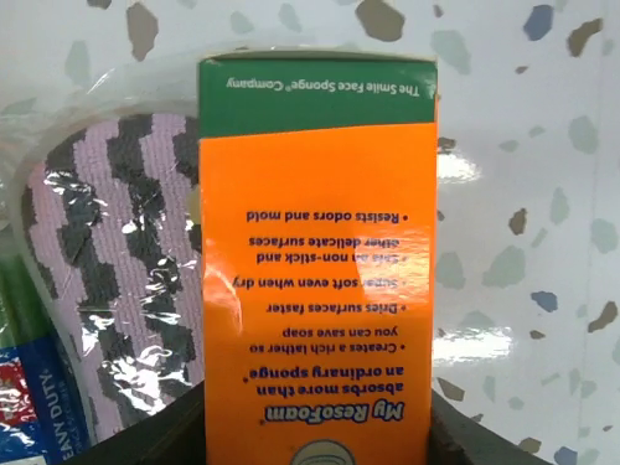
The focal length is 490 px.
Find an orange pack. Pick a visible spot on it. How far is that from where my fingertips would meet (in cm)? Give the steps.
Where the fingertips would meet: pixel (315, 381), depth ≈ 14.8 cm
Orange pack: pixel (319, 139), depth ≈ 9.3 cm
Ahead = object depth − fingertip depth = 9.3 − 14.8 = -5.5 cm
Right of the fingertips ≈ 0.4 cm
Down from the fingertips ≈ -5.6 cm
Straight-line distance = √(ahead² + right² + down²) = √((-5.5)² + 0.4² + (-5.6)²) = 7.9 cm
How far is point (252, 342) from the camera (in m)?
0.10
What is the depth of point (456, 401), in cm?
24.7
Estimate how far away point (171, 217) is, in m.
0.16
